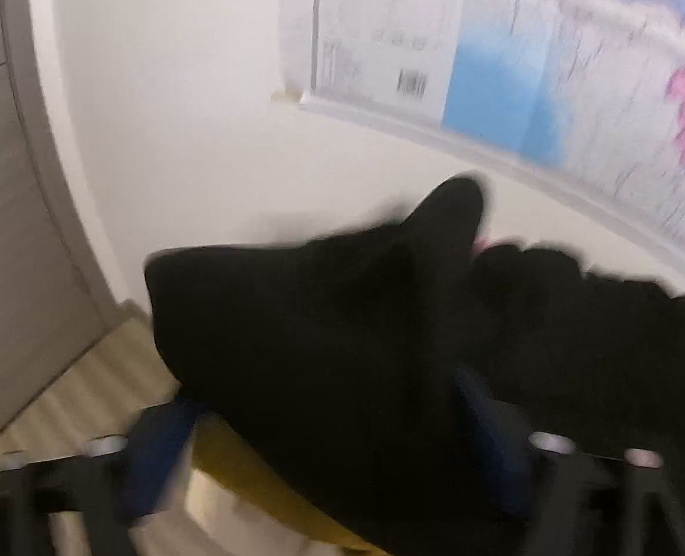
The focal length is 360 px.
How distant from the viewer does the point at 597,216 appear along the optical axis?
244 mm

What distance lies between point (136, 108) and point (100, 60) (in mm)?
139

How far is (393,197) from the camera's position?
35.2cm

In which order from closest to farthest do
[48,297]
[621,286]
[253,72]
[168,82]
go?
[621,286]
[253,72]
[168,82]
[48,297]

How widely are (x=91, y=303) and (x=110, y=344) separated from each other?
16.7 centimetres

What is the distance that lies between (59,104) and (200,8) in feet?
1.99

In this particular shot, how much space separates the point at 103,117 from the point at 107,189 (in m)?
0.23

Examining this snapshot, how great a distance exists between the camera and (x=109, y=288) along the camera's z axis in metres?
1.06

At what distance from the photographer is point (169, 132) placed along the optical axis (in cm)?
47.1

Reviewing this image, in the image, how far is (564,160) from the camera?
0.770ft

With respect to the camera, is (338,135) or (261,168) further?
(261,168)

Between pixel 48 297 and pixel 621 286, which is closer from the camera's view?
pixel 621 286

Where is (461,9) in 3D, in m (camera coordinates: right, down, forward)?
(0.090, -0.198, 0.201)

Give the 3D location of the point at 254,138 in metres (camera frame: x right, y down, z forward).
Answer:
(-0.103, -0.166, 0.395)

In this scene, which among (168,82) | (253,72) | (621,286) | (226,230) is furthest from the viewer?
(226,230)

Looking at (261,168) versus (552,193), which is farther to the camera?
(261,168)

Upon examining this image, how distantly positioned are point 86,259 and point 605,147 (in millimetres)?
1229

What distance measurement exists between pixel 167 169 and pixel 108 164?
0.873ft

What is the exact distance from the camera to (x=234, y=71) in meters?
0.34

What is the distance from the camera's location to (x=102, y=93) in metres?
0.50

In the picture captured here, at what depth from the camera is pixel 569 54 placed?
18.1cm

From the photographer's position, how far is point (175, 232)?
65.6 centimetres

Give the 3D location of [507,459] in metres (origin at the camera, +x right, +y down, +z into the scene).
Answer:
(0.039, 0.042, 0.071)
